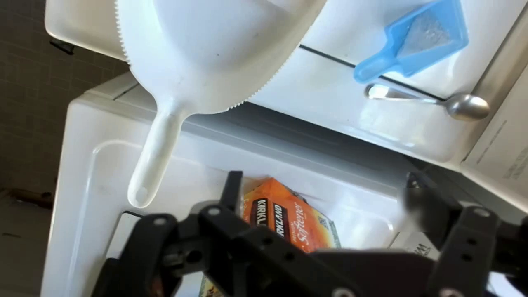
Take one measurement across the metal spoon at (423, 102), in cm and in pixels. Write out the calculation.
True size: about 16.0 cm
Edge pixels: (366, 96), (489, 110)
Apparent size = sqrt((489 - 366)^2 + (110 - 96)^2) = 124 px
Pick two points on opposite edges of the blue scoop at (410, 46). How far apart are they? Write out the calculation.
True size: about 6.4 cm
Edge pixels: (397, 20), (422, 69)
Apparent size = sqrt((422 - 397)^2 + (69 - 20)^2) = 55 px
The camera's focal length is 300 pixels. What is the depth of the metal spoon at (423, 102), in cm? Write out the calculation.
Depth = focal length * true size / apparent size = 300 * 16.0 / 124 = 38.7 cm
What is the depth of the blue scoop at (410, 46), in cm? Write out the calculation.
Depth = focal length * true size / apparent size = 300 * 6.4 / 55 = 34.9 cm
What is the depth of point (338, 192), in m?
0.451
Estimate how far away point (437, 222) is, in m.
0.131
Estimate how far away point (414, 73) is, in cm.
36.0
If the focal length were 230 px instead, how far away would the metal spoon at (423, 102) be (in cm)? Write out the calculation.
Depth = focal length * true size / apparent size = 230 * 16.0 / 124 = 29.7 cm
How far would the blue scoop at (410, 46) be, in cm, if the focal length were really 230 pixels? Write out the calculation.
Depth = focal length * true size / apparent size = 230 * 6.4 / 55 = 26.8 cm
